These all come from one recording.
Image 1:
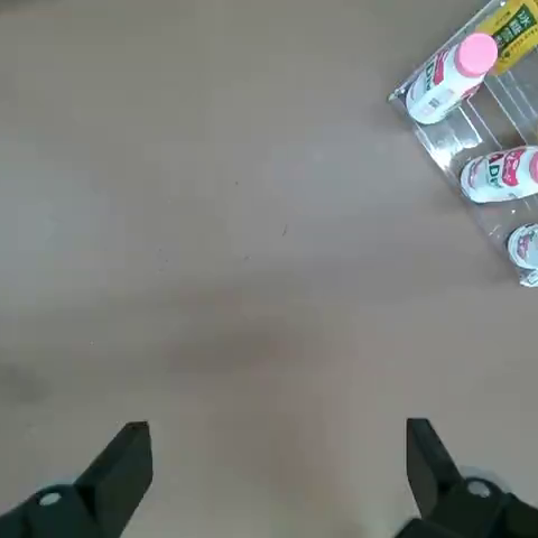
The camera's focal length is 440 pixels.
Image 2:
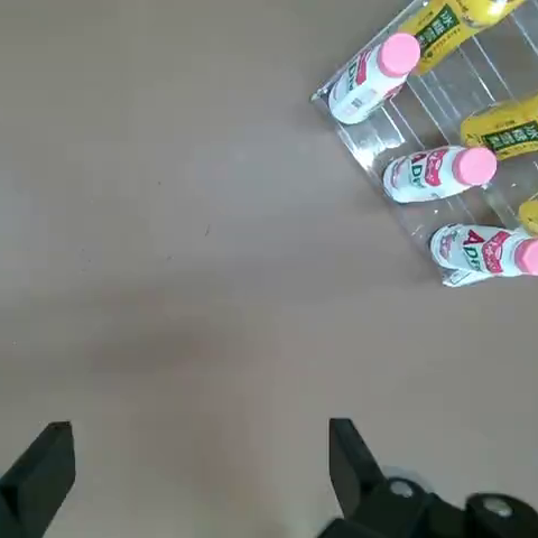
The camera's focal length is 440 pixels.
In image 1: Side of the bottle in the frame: right.
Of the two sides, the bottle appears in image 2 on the right.
